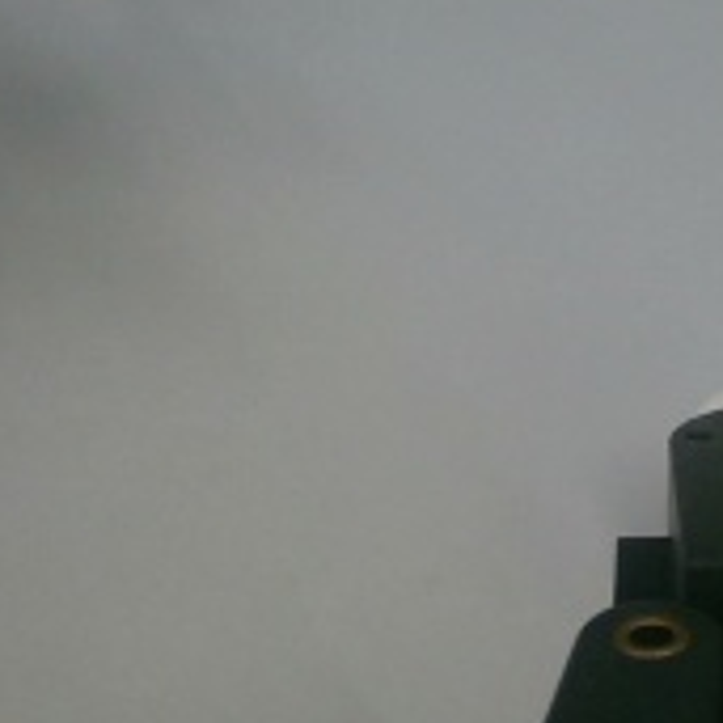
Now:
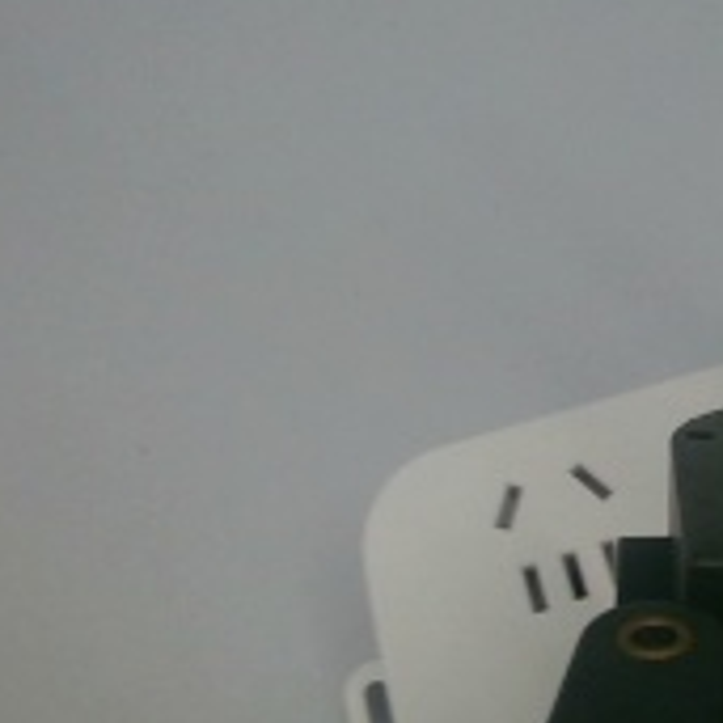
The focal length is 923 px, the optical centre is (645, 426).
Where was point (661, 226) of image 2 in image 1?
out of view
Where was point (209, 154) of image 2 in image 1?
[528, 203]
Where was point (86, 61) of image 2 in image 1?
[436, 131]
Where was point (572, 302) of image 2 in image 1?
out of view
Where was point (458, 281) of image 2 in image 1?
[715, 310]
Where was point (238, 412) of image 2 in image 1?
[551, 376]
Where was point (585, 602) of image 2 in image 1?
out of view
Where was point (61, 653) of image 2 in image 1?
[418, 518]
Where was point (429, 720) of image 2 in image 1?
out of view
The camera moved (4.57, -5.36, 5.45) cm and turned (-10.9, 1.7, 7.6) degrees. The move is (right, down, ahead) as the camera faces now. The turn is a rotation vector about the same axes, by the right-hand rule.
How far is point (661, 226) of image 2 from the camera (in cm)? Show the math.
Match in image 1: out of view, so can't triangulate
Depth by eye ≈ 20.9 cm
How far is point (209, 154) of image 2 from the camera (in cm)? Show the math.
Match in image 1: (528, 203)
Lens distortion: small
Without the rotation = (528, 203) rotated by (10.9, -1.7, -7.6) degrees = (449, 26)
Disparity in x = 449 - 209 = 240 px
Pixels from centre = 449 - 645 = -196 px
Depth = (focal length × move right - pixels from centre × move ahead) / disparity = (923 × 4.57 - (-196) × 5.45) / 240 = (4218.11 - (-1068.2)) / 240 = 5286.31 / 240 = 22.0 cm
